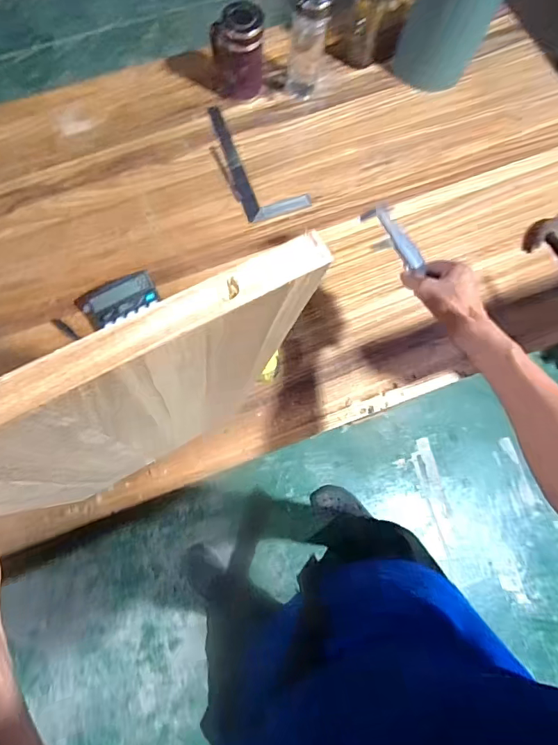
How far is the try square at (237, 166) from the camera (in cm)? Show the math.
Opposite edges: (208, 108), (309, 207)
True size ≈ 28.7 cm
Apparent size = √((309 - 208)² + (207 - 108)²) = 141 px
Focal length ≈ 440 px
Depth = focal length · true size / apparent size = 440 · 28.7 / 141 = 89.6 cm
